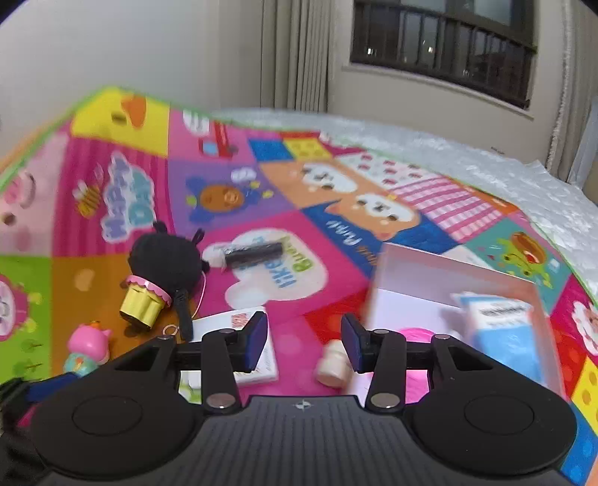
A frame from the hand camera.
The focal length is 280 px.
camera depth of the surface at <388, 22> - 140.2 centimetres
the surface at <320, 74> distance from viewpoint - 161.4 centimetres
depth of the surface at <275, 48> - 157.7 centimetres
camera range to the surface at <294, 376> - 23.2 centimetres
additional distance the surface at <481, 261> beyond the surface at <113, 318> - 10.7 centimetres
the surface at <245, 388> z-depth - 22.0 centimetres
